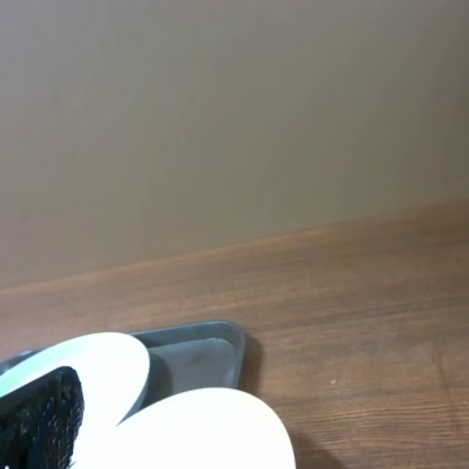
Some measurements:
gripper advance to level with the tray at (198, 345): 26.9 centimeters
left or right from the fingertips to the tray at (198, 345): Left
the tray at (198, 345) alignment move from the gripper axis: Left by 9.0 centimeters and down by 21.0 centimeters
